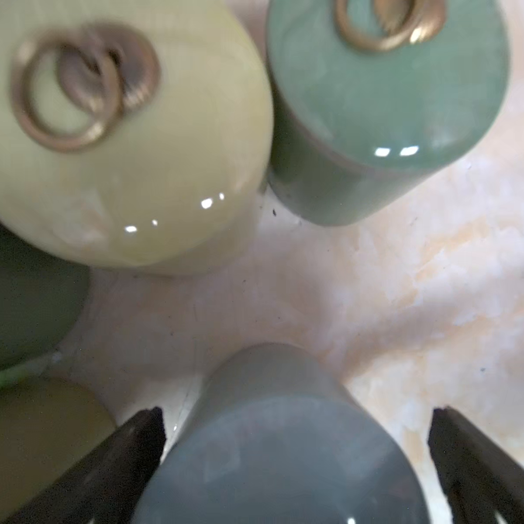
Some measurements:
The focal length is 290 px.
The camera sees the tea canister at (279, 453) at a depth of 7 cm.
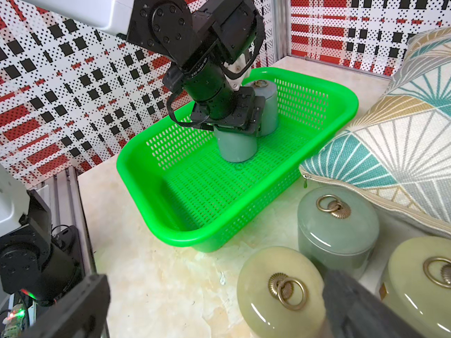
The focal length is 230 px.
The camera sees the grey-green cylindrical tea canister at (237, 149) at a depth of 44 cm.
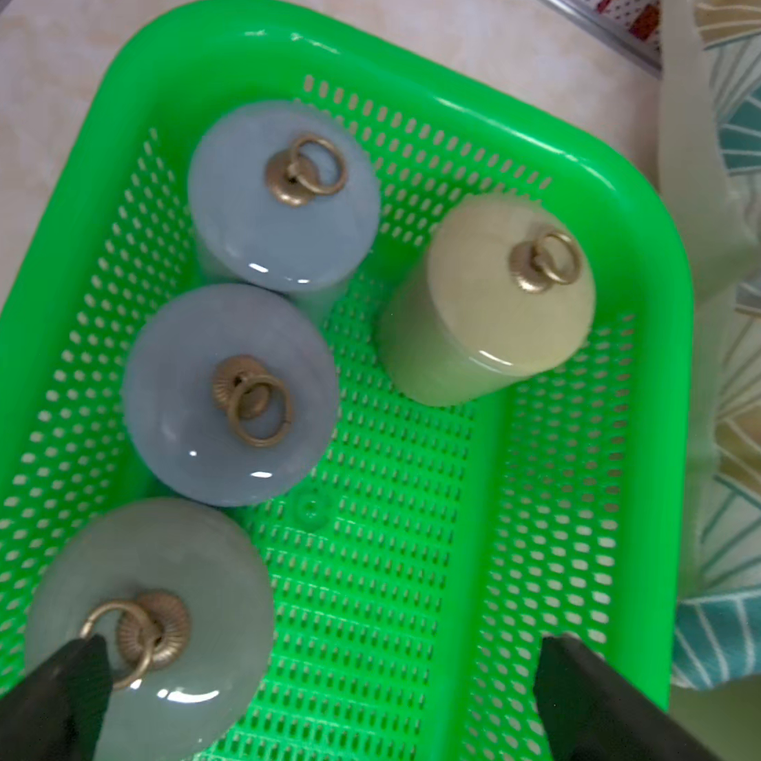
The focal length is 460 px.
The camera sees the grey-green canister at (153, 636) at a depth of 14 cm.
